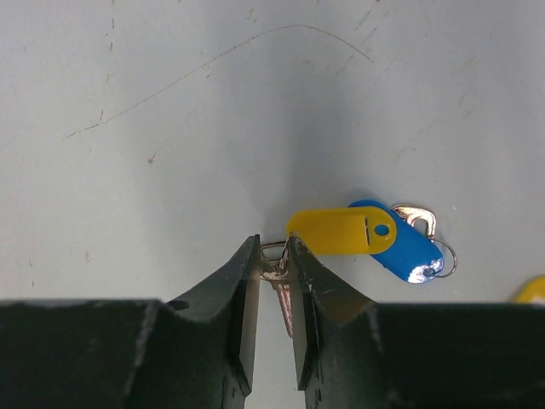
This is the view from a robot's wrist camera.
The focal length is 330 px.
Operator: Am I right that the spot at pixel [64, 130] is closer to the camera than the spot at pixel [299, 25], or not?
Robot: nope
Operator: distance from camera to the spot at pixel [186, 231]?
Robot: 186 mm
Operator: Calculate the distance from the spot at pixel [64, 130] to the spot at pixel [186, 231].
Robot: 97 mm
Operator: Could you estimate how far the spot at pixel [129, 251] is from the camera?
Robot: 199 mm
